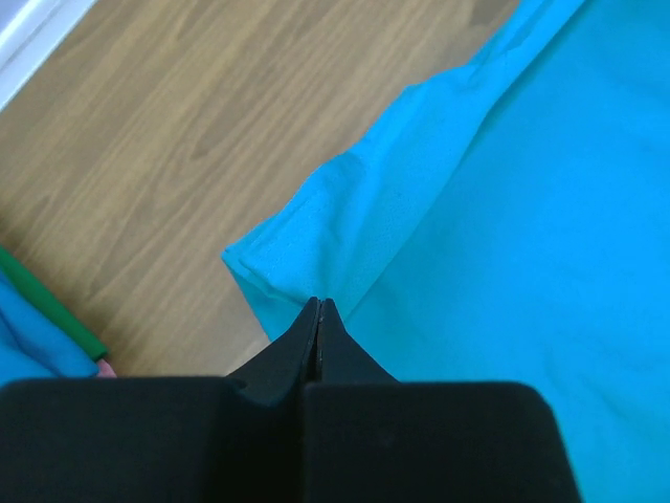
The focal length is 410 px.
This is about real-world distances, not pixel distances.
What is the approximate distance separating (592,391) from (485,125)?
185mm

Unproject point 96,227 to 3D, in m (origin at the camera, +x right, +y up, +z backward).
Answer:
(-0.171, 0.021, -0.289)

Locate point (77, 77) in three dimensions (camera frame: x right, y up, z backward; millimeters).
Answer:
(-193, 133, -300)

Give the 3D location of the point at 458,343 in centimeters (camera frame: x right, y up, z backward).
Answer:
(7.7, -5.5, -26.3)

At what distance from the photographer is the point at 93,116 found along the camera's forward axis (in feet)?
0.973

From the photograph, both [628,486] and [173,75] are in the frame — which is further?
[173,75]

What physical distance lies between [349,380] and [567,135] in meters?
0.269

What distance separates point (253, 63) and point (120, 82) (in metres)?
0.100

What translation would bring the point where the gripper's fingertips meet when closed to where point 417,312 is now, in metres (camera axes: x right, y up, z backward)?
(0.057, -0.020, -0.117)

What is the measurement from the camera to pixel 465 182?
27.3cm

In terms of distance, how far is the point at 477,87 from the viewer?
26.2cm

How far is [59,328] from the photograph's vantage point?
24.4 centimetres

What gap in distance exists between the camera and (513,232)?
0.883 ft

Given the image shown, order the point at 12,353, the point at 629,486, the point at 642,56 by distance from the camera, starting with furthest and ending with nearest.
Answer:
the point at 642,56
the point at 629,486
the point at 12,353

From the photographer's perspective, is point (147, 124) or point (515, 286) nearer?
point (515, 286)

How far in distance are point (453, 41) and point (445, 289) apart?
0.175m

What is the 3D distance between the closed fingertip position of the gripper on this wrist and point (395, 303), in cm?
12.6

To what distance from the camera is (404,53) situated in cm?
28.8

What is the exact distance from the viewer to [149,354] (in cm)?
27.9

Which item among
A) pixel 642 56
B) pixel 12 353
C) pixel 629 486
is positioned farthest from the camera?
pixel 642 56

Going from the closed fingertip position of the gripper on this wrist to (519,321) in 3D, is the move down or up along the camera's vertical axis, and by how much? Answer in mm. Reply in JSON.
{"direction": "down", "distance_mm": 25}

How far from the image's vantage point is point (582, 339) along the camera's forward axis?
260mm

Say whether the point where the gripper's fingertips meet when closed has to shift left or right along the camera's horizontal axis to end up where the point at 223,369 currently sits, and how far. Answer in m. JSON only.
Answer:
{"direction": "left", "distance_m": 0.071}

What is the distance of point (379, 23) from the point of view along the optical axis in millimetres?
291

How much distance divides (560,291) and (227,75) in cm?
27.3

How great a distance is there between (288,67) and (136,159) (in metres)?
0.127

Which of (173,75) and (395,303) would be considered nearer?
(395,303)
